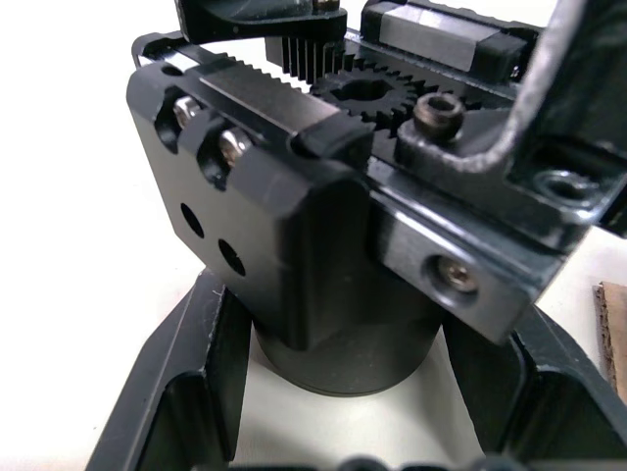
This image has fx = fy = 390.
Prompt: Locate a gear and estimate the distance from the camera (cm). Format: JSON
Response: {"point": [368, 94], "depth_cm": 6.3}

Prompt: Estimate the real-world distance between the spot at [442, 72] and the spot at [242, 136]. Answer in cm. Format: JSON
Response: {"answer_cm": 3.6}

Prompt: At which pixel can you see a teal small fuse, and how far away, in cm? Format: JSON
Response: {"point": null, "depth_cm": null}

